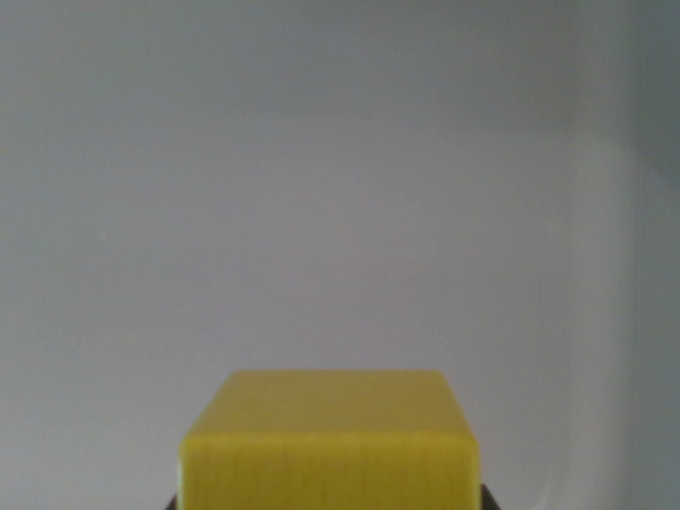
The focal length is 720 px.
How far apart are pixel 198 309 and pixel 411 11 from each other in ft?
0.595

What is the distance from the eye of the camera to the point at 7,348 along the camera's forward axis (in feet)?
1.238

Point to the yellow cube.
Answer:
(329,457)

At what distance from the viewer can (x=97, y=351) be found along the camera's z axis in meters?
0.375

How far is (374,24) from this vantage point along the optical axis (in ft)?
1.151

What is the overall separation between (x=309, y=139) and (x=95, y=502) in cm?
22.2

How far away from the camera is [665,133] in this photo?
34.9 cm

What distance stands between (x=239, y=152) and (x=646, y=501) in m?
0.269

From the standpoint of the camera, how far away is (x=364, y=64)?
1.158ft

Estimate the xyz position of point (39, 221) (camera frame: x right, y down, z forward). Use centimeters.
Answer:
(-15.3, -1.7, 36.9)

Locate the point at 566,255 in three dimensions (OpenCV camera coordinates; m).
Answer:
(0.111, 0.000, 0.357)

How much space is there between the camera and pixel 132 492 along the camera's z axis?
0.381m

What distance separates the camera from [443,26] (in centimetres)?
34.9

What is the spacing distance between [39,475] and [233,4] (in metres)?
0.263

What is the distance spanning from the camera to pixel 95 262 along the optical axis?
37.0cm
